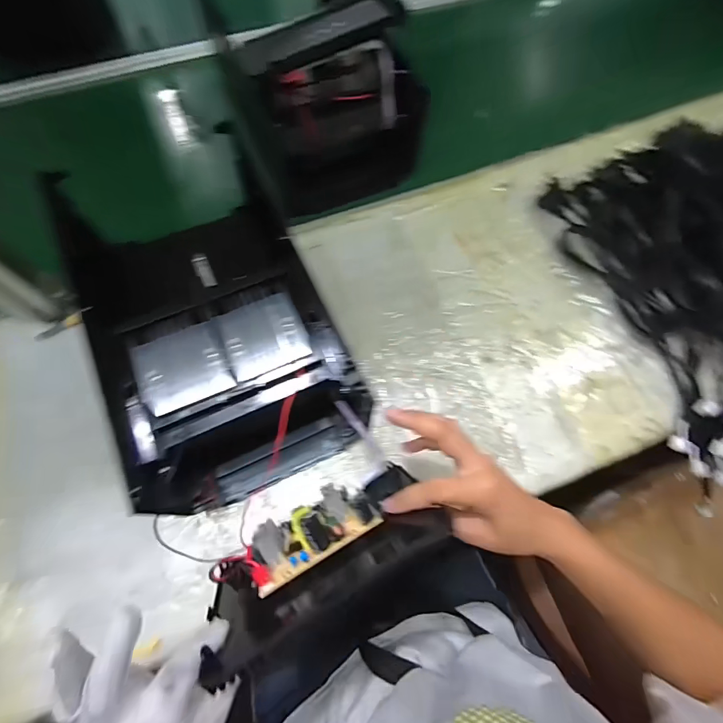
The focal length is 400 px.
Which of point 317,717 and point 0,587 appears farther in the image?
point 317,717

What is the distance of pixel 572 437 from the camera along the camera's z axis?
0.440 metres

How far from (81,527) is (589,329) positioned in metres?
0.602

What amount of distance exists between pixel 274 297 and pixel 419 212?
27.4cm

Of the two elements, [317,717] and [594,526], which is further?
[594,526]

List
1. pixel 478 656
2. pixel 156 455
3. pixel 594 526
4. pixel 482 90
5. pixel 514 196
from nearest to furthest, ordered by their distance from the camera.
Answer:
pixel 156 455, pixel 478 656, pixel 514 196, pixel 594 526, pixel 482 90

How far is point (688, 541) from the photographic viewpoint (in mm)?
641

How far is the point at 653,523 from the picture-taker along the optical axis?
666mm

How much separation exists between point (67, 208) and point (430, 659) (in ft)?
1.962

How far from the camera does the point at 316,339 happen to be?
1.205 feet

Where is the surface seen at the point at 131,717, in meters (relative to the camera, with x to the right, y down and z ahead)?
(-0.133, 0.206, 0.229)

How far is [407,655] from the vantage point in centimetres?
42.3

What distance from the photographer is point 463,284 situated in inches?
19.76

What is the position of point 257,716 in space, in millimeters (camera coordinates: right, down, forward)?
(-129, 440, 489)

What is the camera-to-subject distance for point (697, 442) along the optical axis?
0.439 m

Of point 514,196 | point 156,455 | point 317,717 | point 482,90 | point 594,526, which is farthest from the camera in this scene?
point 482,90

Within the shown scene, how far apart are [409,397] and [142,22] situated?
94.5cm

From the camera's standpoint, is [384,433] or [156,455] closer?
[156,455]

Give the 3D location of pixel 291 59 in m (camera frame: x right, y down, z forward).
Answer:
(-0.074, -0.323, 0.428)

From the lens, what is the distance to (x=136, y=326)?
1.121 feet

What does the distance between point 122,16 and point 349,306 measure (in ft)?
2.643

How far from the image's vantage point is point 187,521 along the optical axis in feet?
1.308

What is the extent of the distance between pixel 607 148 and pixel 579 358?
34.2cm
